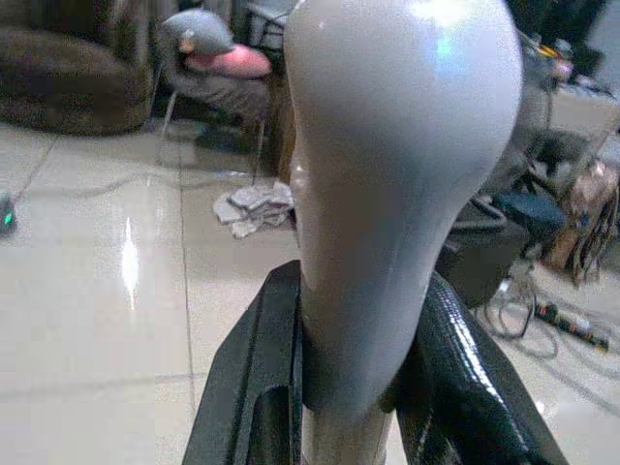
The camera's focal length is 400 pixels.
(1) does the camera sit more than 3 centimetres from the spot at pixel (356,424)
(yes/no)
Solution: yes
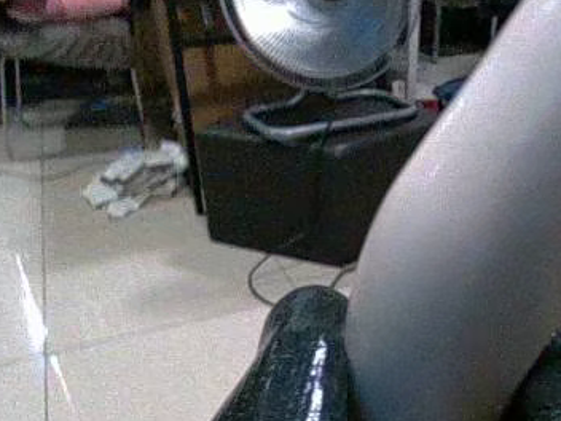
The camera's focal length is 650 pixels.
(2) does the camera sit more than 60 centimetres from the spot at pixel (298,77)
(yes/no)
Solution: yes
